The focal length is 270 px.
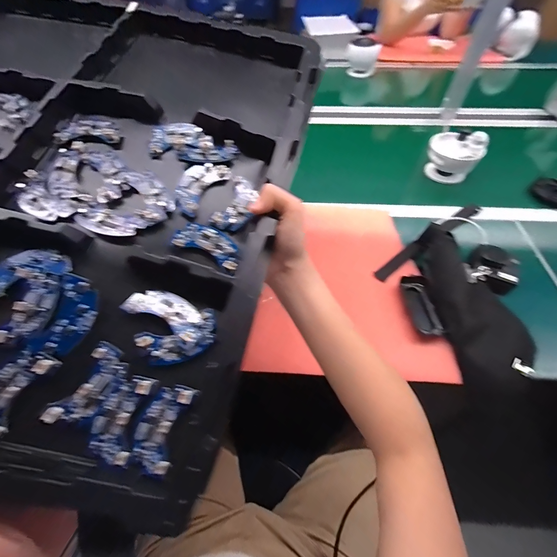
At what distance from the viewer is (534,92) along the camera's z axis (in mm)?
1199

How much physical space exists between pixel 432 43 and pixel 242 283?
1.691m

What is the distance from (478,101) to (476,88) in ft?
0.177

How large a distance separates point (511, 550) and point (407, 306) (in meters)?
1.153

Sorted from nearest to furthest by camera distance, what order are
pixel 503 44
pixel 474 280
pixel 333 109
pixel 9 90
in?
pixel 9 90
pixel 474 280
pixel 333 109
pixel 503 44

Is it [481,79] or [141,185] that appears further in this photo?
[481,79]

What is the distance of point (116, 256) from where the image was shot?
23.9 cm

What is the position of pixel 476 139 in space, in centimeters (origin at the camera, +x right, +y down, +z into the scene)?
(47.3, -33.2, 65.3)

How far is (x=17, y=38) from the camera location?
0.401m

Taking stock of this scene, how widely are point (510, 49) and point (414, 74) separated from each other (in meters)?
0.386

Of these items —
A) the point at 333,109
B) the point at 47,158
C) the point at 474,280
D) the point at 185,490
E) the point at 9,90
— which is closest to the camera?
the point at 185,490

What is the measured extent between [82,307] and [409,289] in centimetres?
47.6

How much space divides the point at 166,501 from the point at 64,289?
177mm

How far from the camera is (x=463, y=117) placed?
89.5 cm

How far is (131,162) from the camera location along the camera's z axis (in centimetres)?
27.9

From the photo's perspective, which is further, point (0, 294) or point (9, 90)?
point (9, 90)

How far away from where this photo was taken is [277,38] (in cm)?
34.9

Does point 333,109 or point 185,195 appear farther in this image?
point 333,109

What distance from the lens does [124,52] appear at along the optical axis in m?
0.347

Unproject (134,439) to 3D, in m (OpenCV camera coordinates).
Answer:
(-0.110, 0.124, 0.210)

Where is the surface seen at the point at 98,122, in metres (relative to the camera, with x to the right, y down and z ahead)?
(-0.187, -0.162, 0.285)

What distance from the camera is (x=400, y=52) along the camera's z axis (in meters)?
1.229

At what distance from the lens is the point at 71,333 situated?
216mm
